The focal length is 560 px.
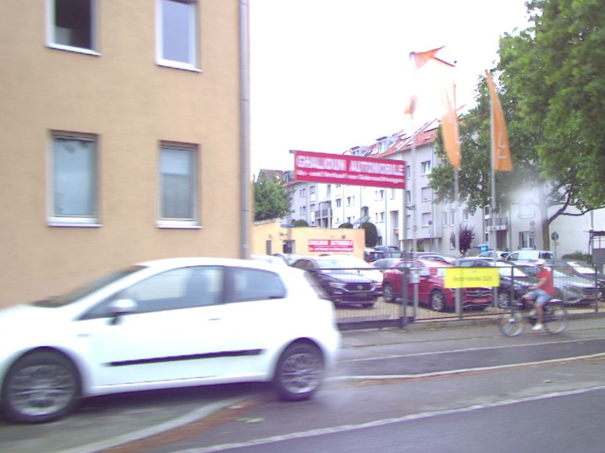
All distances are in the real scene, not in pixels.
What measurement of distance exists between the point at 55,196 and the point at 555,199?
36277 millimetres

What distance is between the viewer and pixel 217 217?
37.7 ft

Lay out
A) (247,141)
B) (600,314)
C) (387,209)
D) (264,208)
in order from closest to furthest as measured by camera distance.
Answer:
(247,141) → (600,314) → (264,208) → (387,209)

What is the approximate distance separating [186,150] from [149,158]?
0.88 meters

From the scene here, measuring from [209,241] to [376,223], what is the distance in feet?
188

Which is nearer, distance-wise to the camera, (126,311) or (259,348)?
(126,311)

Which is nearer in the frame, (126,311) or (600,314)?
(126,311)

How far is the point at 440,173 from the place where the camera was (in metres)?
40.7

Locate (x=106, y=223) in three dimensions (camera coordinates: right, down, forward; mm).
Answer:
(-3576, -44, 10584)

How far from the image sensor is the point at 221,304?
579cm

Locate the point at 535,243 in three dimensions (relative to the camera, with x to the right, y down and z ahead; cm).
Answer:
(1945, 138, 4545)

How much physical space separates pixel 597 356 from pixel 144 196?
8532mm

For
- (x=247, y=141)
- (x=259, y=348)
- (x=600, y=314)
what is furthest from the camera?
(x=600, y=314)

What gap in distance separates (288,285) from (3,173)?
6.32 meters

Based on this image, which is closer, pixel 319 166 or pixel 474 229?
pixel 319 166

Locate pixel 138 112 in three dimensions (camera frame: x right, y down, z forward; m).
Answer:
(-3.08, -2.06, 10.97)

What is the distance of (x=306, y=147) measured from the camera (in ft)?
41.0

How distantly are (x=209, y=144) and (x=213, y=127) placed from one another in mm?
334

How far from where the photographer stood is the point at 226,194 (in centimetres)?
1164

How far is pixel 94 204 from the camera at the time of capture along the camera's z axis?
1071cm

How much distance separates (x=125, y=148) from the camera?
35.4ft

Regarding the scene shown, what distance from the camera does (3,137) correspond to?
32.6 ft

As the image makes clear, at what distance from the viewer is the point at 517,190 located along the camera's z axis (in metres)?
41.2
